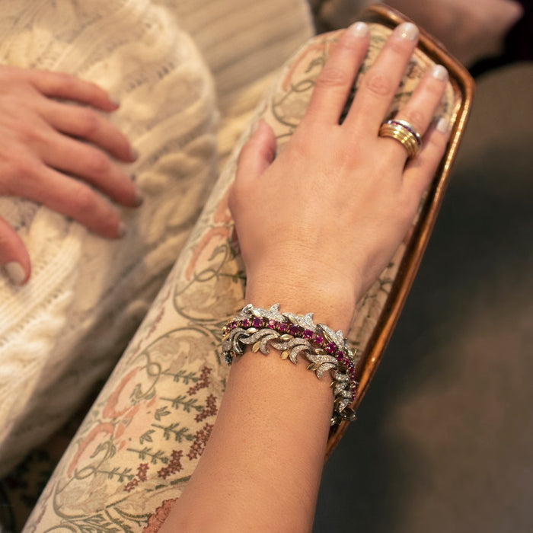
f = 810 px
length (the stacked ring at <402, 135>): 0.9 inches
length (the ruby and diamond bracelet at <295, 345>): 2.4 inches
